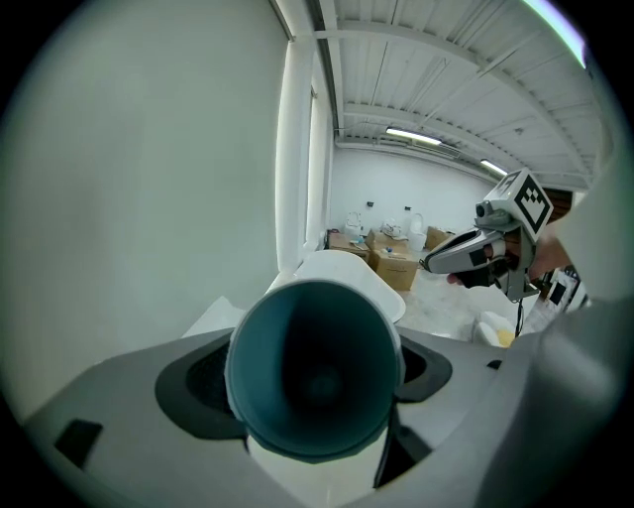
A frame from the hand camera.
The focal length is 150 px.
depth offset the spot at (330, 150) relative to the spot at (384, 261)	0.64 m.
the spot at (406, 160) camera range	3.26 m.
the spot at (417, 325) range from camera	1.29 m.
camera range to the spot at (351, 258)	1.60 m.
camera-to-spot at (270, 188) distance	0.92 m.
the spot at (279, 124) camera distance	0.83 m.
